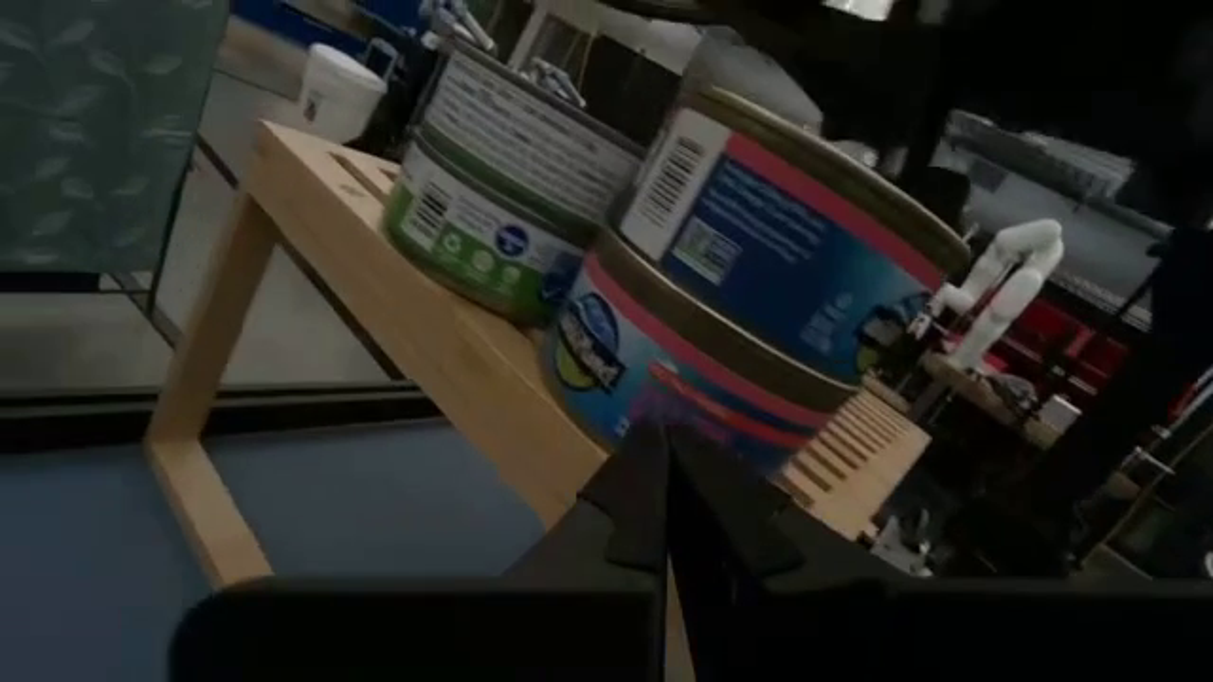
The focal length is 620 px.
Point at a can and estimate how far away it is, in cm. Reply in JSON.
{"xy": [768, 224], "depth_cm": 12.9}
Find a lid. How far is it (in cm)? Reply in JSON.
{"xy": [326, 55], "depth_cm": 340.6}
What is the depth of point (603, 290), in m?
0.152
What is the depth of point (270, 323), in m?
1.996
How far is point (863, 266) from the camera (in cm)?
12.9
